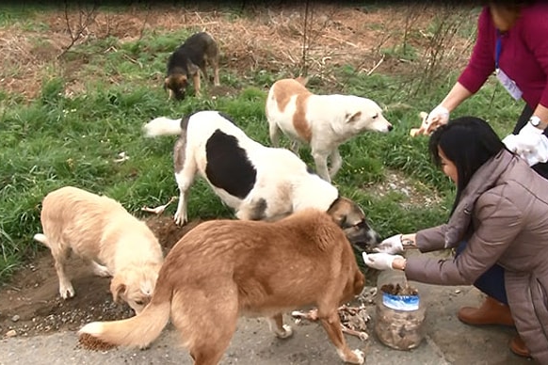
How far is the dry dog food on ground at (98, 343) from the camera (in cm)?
332.6
